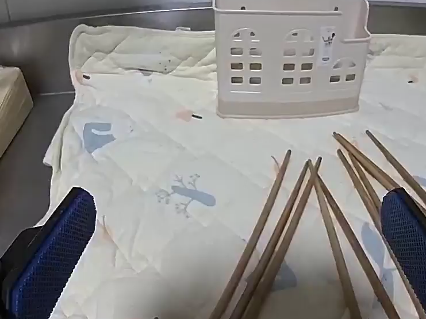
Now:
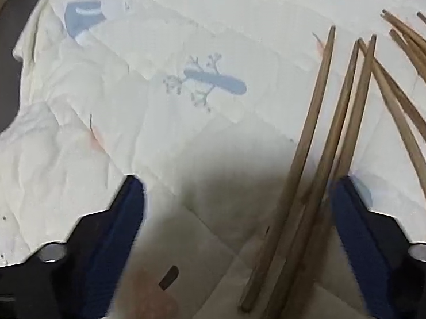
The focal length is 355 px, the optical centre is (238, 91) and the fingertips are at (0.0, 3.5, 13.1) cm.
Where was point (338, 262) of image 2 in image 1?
out of view
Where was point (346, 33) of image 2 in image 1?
[300, 153]
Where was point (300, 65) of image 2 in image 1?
[258, 183]
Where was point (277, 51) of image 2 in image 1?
[242, 171]
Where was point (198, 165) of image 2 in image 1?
[177, 254]
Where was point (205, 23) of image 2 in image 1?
[190, 146]
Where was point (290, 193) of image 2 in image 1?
[237, 275]
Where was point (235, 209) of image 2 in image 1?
[199, 284]
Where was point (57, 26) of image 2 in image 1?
[77, 143]
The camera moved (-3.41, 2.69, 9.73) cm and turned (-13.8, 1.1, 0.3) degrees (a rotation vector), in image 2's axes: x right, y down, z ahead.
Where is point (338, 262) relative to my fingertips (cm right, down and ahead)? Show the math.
Same point in image 1: out of view, so can't triangulate
Depth by eye ≈ 16.1 cm
Right of the camera ≈ 5.1 cm
Down from the camera ≈ 8.7 cm
Offset = (right, down, depth) − fingertips = (5.1, 8.7, 16.1) − (0.0, 3.5, 13.1) = (5.1, 5.2, 3.0) cm
Between the fingers? no
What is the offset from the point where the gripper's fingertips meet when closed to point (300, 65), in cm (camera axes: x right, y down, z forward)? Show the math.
Same point in image 1: (258, 183)
Lens distortion: small
With the camera's turn undone = (258, 183) rotated by (13.8, -1.1, -0.3) degrees = (251, 95)
Disparity in x = 251 − 300 = -49 px
Pixels from centre = 251 − 238 = 13 px
Depth = (focal length × move right − pixels from centre × move ahead) / disparity = (355 × (-3.41) − 13 × 9.73) / (-49) = (-1210.55 − 126.49) / (-49) = -1337.04 / (-49) = 27.3 cm
Right of the camera = (x − centre x) × depth / focal length = (300 − 238) × 27.3 / 355 = 4.8 cm
Down from the camera = (y − centre y) × depth / focal length = (65 − 91) × 27.3 / 355 = -2.0 cm
Offset = (right, down, depth) − fingertips = (4.8, -2.0, 27.3) − (0.0, 3.5, 13.1) = (4.8, -5.5, 14.2) cm
Between the fingers? no
